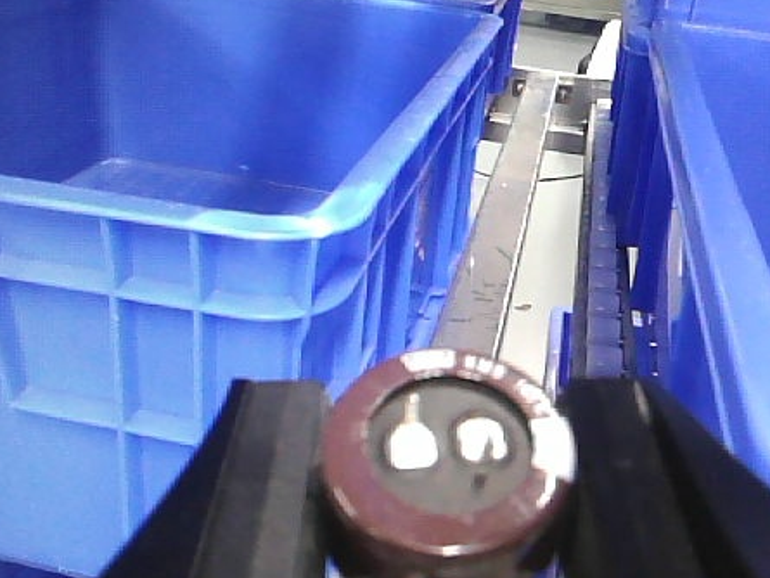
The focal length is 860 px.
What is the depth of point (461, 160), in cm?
56.8
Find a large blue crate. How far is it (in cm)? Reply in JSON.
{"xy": [118, 255], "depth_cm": 24.7}
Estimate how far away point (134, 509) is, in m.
0.292
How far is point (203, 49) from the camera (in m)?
0.655
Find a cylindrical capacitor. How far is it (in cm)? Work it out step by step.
Position in the image: (449, 452)
Edges: (331, 500), (563, 500)
Size in the image = 563 - 331 = 232 px
Real size ≈ 2.3 cm
Distance from the camera = focal length × real size / size in the image = 860 × 2.3 / 232 = 8.5 cm
